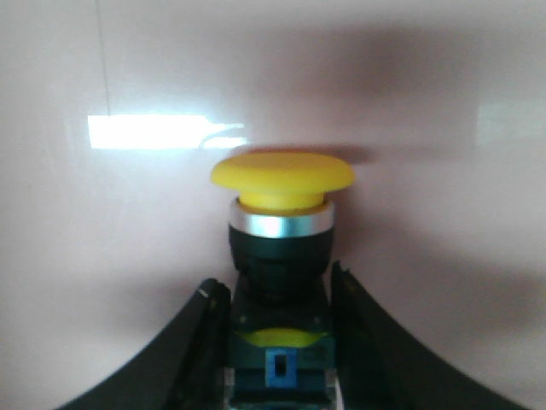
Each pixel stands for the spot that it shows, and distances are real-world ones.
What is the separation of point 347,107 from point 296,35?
0.026 meters

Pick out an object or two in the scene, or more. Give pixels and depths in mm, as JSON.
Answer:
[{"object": "button", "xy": [281, 222], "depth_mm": 100}]

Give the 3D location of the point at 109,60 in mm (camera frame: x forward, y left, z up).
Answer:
(128, 49, 41)

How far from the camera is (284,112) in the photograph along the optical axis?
0.131 metres

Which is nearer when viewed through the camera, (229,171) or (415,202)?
(229,171)

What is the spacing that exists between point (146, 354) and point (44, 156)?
0.084m

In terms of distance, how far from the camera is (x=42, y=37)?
127 mm

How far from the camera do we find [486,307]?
0.143 metres

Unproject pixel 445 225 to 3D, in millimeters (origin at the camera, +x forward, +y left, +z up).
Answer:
(138, -57, -10)

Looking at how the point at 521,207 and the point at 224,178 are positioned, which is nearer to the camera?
the point at 224,178

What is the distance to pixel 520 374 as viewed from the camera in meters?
0.148

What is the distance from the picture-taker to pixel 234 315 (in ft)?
0.317

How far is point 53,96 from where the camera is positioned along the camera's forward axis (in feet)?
0.427

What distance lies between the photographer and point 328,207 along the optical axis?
0.107 m

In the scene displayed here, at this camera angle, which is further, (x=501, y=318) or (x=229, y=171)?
(x=501, y=318)

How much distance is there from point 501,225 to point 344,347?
85mm

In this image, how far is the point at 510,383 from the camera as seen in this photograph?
149 millimetres

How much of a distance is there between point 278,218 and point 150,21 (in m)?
0.073
